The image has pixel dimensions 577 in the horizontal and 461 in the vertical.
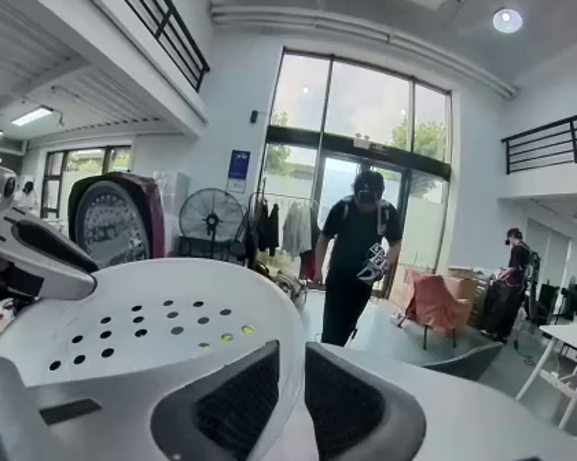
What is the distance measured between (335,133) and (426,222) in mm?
2322

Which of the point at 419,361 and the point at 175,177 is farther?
the point at 175,177

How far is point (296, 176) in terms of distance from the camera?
3.41 metres

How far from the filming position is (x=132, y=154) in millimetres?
3149

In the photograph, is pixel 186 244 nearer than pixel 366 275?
No

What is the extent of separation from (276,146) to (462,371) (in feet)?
11.61

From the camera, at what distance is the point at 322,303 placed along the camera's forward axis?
295.6cm

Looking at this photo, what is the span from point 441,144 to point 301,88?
287.6 cm

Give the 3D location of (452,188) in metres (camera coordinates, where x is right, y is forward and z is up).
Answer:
(3.042, 3.230, 0.824)

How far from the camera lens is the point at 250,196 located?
10.355 feet

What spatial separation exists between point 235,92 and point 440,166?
389.0 cm

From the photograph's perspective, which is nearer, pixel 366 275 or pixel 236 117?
pixel 366 275

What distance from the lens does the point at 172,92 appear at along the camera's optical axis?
2140 millimetres

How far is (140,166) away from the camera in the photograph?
3159 millimetres

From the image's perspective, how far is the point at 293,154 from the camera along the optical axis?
11.104 feet

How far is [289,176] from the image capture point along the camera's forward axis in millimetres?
3405

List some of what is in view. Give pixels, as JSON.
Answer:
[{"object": "tray", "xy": [132, 316]}]

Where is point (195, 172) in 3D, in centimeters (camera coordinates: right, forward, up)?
(-148.8, 315.4, 94.9)
